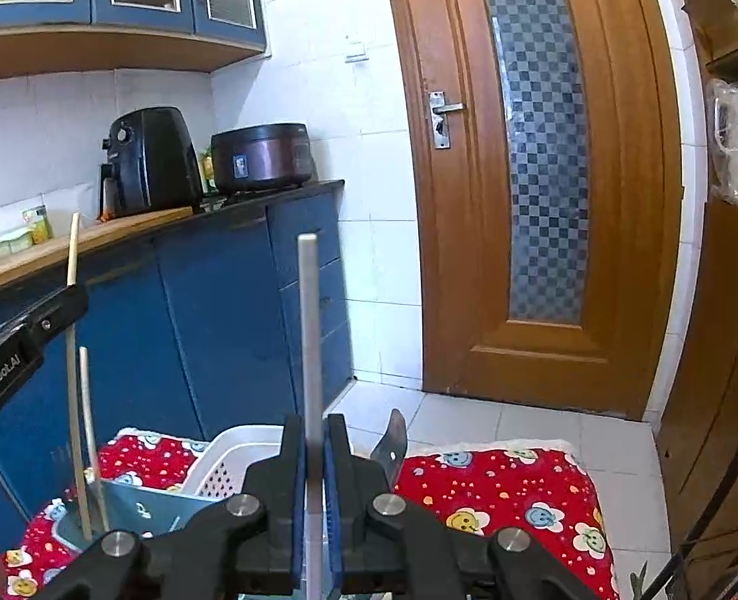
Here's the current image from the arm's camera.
Prompt: If you stretched a string from pixel column 283, row 85 straight to the red flower-patterned tablecloth at column 508, row 493, how long would it be (mm)? Roughly is fine.
Response: Taking depth into account, pixel column 283, row 85 and the red flower-patterned tablecloth at column 508, row 493 are 1432 millimeters apart.

Prompt: How much farther from the camera is pixel column 283, row 85 than the red flower-patterned tablecloth at column 508, row 493 (mm)? Roughly is fine.
Response: The additional distance from the camera to pixel column 283, row 85, beyond the red flower-patterned tablecloth at column 508, row 493, is 966 millimeters.

Prompt: Estimate the camera's range to pixel column 199, row 552. (Unit: mm) Roughly is fine.
Response: Pixel column 199, row 552 has a depth from the camera of 58 millimeters.

Prompt: Does the camera see pixel column 594, row 147 from a shorter distance than pixel column 381, row 327? Write 1 for yes and 0 for no.
Response: 1

Prompt: Quick one: depth of pixel column 43, row 156 (mm)? Roughly is fine.
Response: Looking through the camera, pixel column 43, row 156 is about 823 millimeters away.

